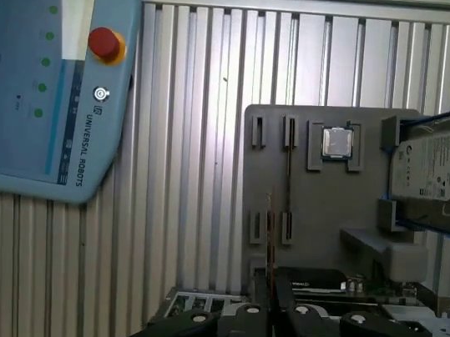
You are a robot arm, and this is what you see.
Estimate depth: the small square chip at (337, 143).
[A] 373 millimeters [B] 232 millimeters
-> A
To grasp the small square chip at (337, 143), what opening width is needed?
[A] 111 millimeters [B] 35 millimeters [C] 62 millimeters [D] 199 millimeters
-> B
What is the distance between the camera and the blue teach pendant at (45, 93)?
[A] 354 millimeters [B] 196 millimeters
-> A
